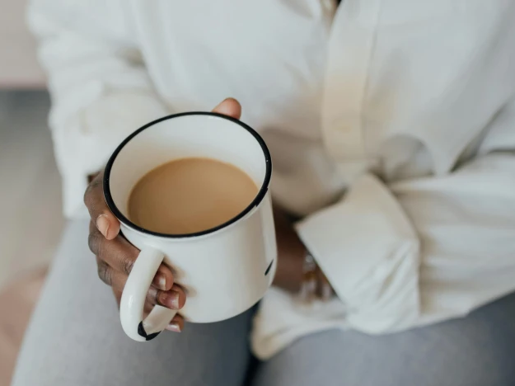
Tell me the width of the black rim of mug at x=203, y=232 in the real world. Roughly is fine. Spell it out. Three inches
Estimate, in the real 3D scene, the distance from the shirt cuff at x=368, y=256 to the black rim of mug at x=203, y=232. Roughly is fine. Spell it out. Seven inches
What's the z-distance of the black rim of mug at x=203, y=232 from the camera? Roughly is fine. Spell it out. Sixteen inches
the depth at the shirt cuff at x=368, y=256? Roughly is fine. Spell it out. Twenty-two inches
